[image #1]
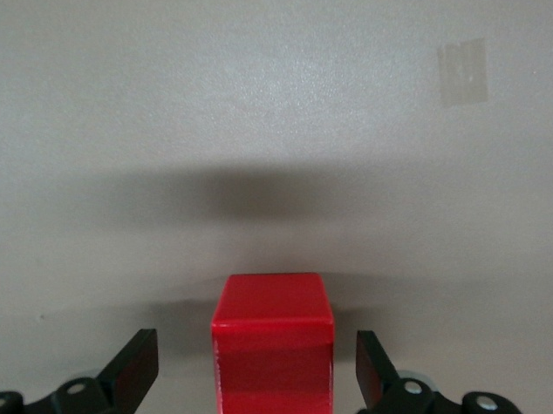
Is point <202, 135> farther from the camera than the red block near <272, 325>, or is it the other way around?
point <202, 135>
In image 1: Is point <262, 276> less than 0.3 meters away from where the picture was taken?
Yes
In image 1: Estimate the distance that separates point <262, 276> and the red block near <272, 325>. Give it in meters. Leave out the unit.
0.044
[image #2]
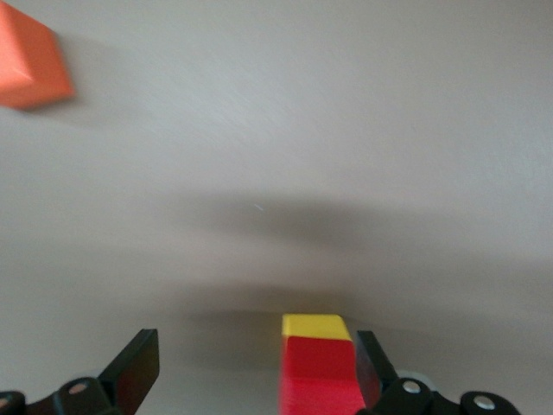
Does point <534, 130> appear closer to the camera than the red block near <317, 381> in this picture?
No
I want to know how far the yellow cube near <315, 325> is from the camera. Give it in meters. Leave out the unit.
0.270
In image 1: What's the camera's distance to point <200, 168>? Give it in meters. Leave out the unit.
0.164
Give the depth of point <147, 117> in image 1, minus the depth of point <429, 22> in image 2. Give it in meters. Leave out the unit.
-0.086
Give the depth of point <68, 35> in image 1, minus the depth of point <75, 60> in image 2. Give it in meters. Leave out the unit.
-0.094
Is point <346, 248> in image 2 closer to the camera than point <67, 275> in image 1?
No
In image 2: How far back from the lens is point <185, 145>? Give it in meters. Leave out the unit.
0.259
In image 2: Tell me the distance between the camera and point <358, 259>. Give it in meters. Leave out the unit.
0.279
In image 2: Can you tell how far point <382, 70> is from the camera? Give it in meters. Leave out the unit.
0.251
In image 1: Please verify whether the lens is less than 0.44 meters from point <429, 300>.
Yes
